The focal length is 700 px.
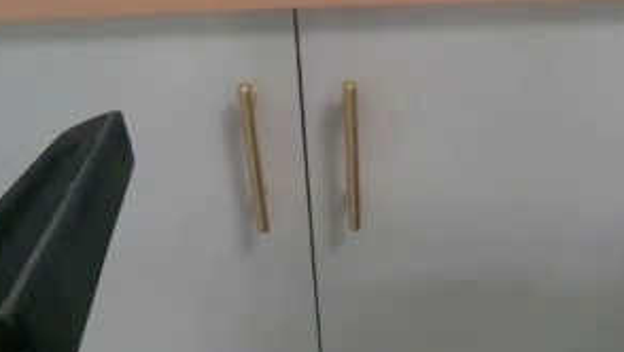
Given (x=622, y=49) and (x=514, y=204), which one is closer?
(x=622, y=49)

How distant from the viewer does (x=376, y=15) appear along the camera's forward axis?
0.513m

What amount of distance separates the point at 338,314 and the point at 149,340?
206 millimetres

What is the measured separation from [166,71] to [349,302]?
0.310 m

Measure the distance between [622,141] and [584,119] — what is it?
0.145 feet

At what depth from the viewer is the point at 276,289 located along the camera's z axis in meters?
0.703

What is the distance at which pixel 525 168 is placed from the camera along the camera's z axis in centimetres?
60.3

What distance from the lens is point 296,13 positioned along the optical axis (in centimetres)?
51.8

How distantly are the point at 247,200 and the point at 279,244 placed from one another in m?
0.063

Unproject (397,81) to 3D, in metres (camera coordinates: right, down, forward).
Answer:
(0.070, -0.076, 0.550)

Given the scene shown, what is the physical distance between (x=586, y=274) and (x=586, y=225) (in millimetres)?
68

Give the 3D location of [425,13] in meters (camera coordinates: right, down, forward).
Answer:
(0.086, -0.122, 0.512)

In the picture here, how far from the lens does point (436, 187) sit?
0.618 m

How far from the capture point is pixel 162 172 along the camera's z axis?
0.611 metres

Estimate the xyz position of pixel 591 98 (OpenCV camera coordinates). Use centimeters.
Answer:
(23.1, -6.4, 55.8)

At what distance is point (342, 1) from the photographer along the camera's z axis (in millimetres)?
497

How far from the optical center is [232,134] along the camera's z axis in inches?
23.04

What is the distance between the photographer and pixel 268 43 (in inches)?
20.85

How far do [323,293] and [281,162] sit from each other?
17.3 cm

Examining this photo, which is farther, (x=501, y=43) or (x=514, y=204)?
(x=514, y=204)
